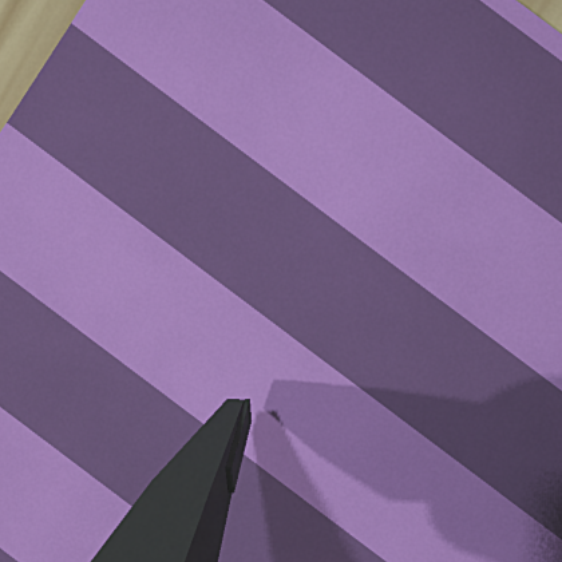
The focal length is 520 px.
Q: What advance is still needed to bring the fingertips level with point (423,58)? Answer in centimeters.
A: 4.0 cm.
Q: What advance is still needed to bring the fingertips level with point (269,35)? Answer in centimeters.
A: 4.3 cm.
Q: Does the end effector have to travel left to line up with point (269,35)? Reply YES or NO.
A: YES.
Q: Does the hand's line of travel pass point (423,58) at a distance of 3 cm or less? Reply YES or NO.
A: NO.
